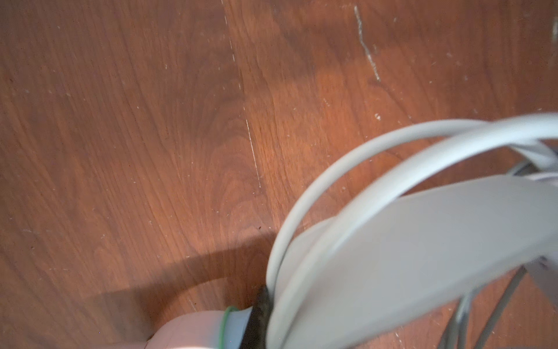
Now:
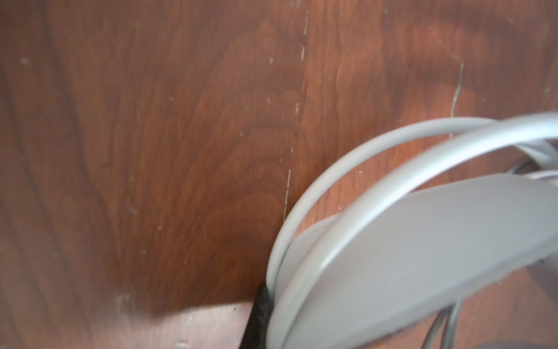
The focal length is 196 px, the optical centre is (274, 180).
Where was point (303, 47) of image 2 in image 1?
[233, 54]
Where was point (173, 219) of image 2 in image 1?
[197, 157]
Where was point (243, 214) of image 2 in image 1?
[229, 149]
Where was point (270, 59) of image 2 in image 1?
[219, 68]
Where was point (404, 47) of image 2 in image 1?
[297, 22]
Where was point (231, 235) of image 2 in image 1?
[226, 162]
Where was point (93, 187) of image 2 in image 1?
[165, 148]
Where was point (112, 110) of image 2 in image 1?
[164, 115]
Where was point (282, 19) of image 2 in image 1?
[219, 47]
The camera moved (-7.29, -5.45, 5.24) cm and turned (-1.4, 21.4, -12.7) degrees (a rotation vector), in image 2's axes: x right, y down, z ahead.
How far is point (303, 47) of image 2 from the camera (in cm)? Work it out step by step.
In image 1: (233, 54)
Lens distortion: small, but non-square pixels can throw off triangulation
Depth by eye ~ 7.5 cm
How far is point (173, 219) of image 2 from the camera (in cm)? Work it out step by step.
In image 1: (197, 157)
Lens distortion: small
Without the rotation = (197, 157) rotated by (1.4, -21.4, 12.7) degrees = (103, 115)
Disparity in y = 115 - 219 = -104 px
Pixels from centre = 115 - 180 = -65 px
Depth = (focal length * move down - pixels from centre * move ahead) / disparity = (196 * (-5.45) - (-65) * 5.24) / (-104) = (-1068.2 - (-340.6)) / (-104) = -727.6 / (-104) = 7.0 cm
